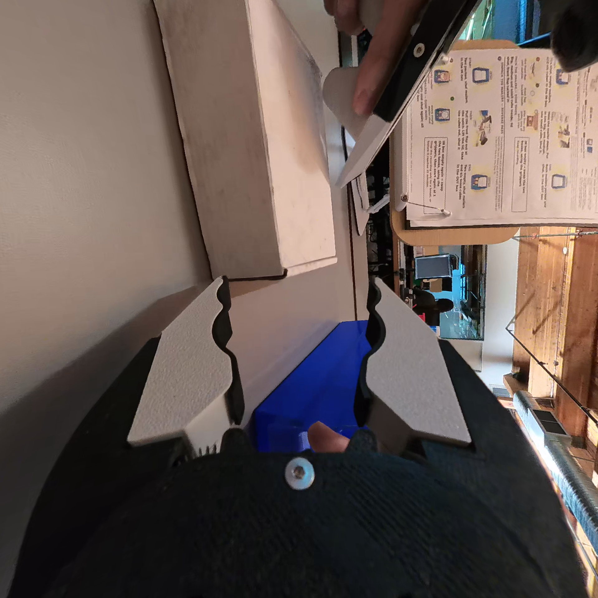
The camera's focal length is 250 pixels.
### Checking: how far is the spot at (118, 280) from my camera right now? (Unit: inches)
4.6 in.

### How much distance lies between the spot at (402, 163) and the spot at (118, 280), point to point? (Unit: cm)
44.8 cm.

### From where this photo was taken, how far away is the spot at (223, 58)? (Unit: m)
0.125 m.

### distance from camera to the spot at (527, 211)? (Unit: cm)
44.8 cm.

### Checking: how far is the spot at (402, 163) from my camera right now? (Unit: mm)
415 mm.

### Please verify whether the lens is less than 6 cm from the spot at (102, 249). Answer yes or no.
No.

